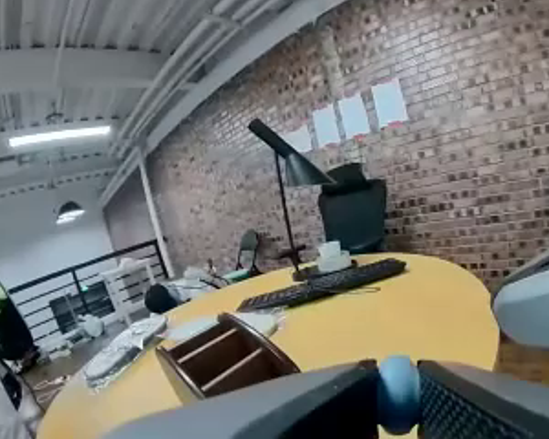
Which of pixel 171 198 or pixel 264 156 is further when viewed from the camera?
pixel 171 198

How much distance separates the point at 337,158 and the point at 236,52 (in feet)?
5.737

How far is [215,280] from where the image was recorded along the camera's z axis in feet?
7.777

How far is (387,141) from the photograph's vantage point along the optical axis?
179.3cm

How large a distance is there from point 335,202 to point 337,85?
0.954 metres

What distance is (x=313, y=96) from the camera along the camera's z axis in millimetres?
2213

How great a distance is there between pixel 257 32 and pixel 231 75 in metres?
0.553

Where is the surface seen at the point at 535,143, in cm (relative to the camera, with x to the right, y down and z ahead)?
(140.7, -47.6, 105.5)

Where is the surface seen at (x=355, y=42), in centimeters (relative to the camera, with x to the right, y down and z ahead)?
(50.2, -133.0, 183.1)

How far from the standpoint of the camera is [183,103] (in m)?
3.872

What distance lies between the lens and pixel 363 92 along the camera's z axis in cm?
186.3

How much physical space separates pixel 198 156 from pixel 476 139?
331.0 centimetres

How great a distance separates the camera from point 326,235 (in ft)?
6.164

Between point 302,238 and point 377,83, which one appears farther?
point 302,238

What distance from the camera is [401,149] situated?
1718mm

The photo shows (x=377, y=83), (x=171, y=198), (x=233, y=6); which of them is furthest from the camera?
(x=171, y=198)

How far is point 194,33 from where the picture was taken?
243.3 centimetres

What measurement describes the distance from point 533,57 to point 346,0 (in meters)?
1.457

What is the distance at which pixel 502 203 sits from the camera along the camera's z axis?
49.73 inches

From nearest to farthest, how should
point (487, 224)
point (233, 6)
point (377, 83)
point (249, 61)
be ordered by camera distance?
point (487, 224)
point (377, 83)
point (233, 6)
point (249, 61)

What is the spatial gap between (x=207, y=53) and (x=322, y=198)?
2085 mm

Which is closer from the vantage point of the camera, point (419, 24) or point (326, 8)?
point (419, 24)

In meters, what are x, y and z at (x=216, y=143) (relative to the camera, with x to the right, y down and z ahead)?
(-0.698, -0.878, 3.420)
